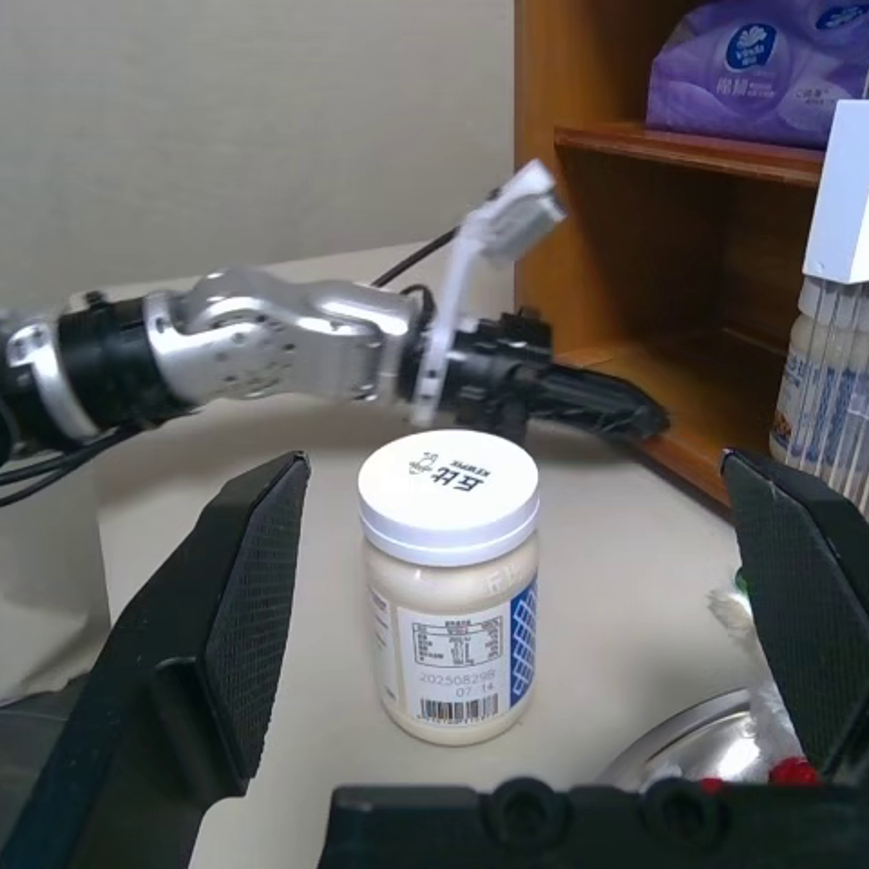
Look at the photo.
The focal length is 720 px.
The white bottle at 449,498: how wide?

5.0 cm

Tell me the actual length of the white bottle at 449,498.

9.9 cm

